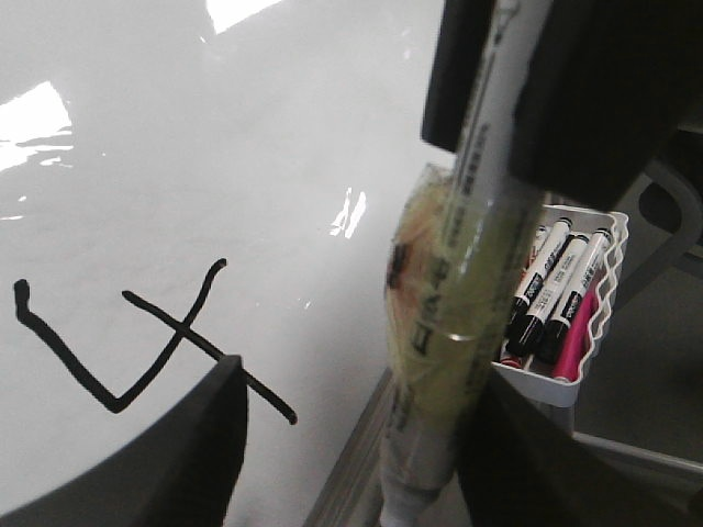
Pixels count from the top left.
**Which one's nearer, the whiteboard at 221,165 or the surface at 620,110?**
The surface at 620,110.

**How much more depth does the surface at 48,158 have than the surface at 186,503?**
About 3.7 inches.

**If you measured from the camera, would the surface at 535,385 or the surface at 272,378 be closer?**
Should be the surface at 272,378.

